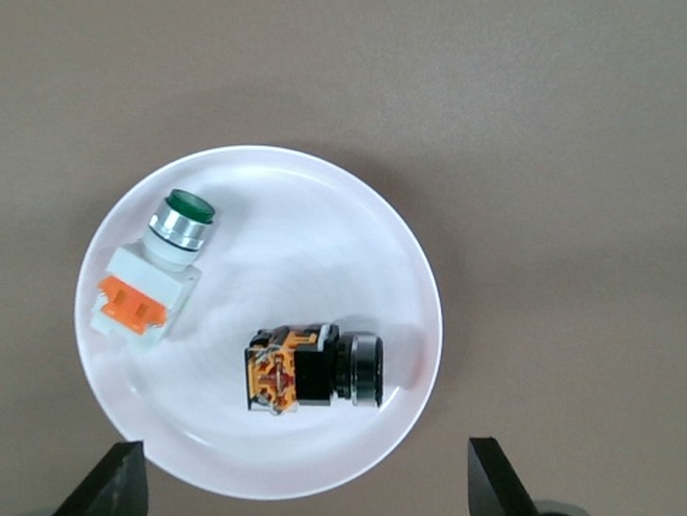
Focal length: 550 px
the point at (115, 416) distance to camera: 29.0 cm
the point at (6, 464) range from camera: 31.9 cm
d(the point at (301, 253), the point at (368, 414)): 9.4 cm
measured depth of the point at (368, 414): 29.6 cm
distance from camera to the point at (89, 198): 28.4 cm
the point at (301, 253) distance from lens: 28.3 cm
